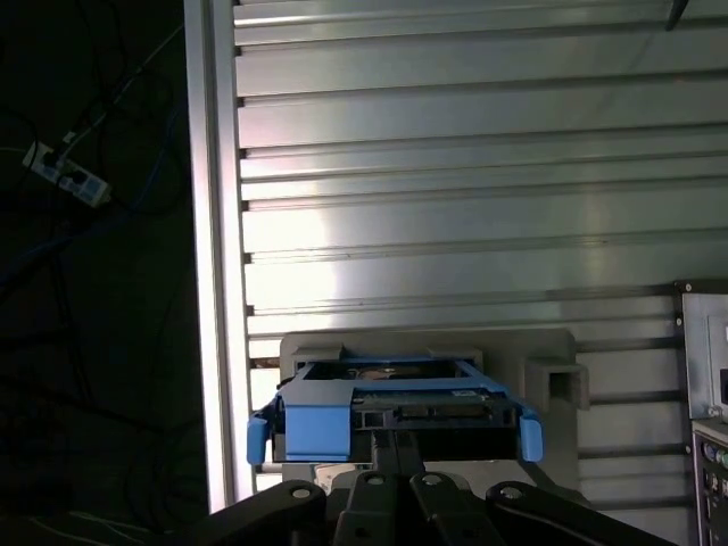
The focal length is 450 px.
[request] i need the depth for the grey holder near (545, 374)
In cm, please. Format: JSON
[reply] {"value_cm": 29.1}
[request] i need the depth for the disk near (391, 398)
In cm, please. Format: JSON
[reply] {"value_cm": 19.6}
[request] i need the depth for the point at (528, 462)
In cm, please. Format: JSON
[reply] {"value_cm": 17.3}
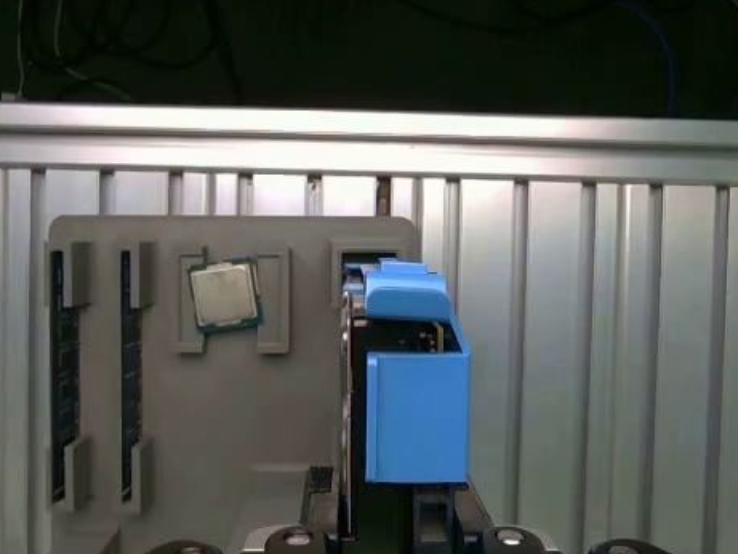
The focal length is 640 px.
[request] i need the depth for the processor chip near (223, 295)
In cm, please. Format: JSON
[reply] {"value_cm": 34.3}
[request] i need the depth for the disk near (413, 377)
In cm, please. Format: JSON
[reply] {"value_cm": 11.8}
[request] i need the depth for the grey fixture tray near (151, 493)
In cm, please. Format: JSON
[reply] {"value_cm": 36.1}
